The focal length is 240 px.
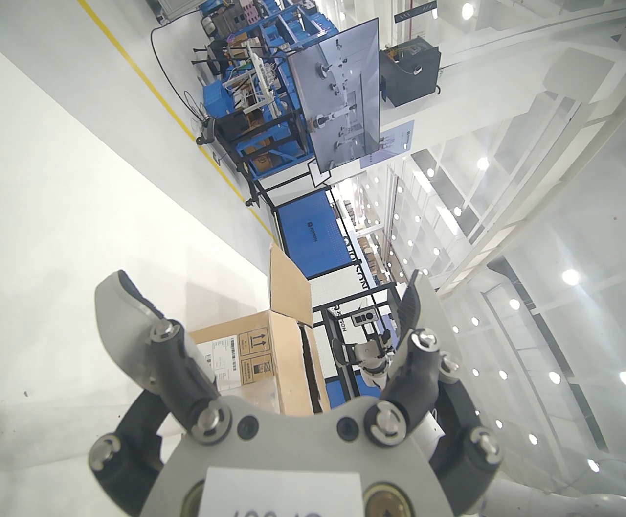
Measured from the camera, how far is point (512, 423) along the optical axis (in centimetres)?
447.4

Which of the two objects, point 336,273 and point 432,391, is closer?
point 432,391

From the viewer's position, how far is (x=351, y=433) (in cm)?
5.8

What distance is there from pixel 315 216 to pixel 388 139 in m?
1.636

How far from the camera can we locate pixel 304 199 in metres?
4.237

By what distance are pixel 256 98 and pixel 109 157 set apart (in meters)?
3.124

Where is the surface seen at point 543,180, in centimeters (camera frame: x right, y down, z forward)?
(387.9, -130.8, 342.4)

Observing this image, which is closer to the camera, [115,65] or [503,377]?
[115,65]

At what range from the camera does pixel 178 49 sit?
2460 millimetres

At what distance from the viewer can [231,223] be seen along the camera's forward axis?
2391 millimetres

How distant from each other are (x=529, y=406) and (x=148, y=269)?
258.66 inches

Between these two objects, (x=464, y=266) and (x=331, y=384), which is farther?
(x=464, y=266)

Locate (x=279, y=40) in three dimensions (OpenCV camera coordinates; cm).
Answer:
(-34.5, -393.8, 393.7)

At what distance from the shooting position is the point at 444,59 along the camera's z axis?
3.240 m

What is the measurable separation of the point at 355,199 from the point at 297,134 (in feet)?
9.585

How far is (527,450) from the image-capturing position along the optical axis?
13.589 feet

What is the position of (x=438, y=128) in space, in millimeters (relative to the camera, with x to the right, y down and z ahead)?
(2241, -2150, 3620)

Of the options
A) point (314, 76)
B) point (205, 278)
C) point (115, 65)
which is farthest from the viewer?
point (314, 76)

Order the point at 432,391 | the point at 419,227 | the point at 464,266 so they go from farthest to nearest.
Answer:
the point at 419,227 > the point at 464,266 > the point at 432,391

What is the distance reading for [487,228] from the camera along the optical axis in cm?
402.6

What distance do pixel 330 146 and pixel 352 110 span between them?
0.433m

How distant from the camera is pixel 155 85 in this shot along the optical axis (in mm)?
1782

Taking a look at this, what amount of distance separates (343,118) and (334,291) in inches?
87.29
